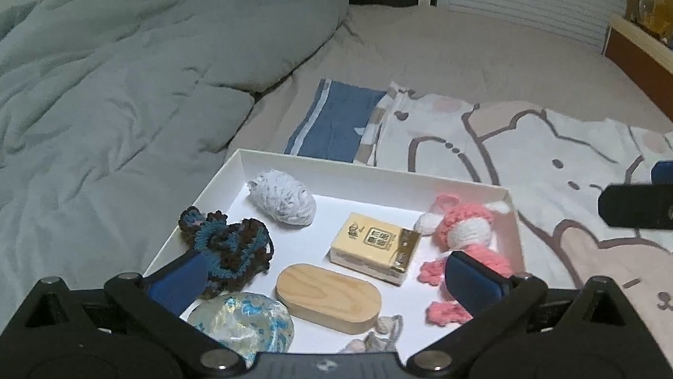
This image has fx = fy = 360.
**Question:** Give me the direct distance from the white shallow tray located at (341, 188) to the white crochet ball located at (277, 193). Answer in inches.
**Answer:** Approximately 3.0 inches.

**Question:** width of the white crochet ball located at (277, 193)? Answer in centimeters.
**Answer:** Just about 4.5 centimeters.

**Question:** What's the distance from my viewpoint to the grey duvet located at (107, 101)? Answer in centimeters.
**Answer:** Looks like 36.5 centimeters.

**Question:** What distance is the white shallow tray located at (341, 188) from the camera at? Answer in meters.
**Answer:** I'd estimate 0.398 meters.

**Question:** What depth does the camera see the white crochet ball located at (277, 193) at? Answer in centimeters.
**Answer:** The camera is 36.1 centimeters from the white crochet ball located at (277, 193).

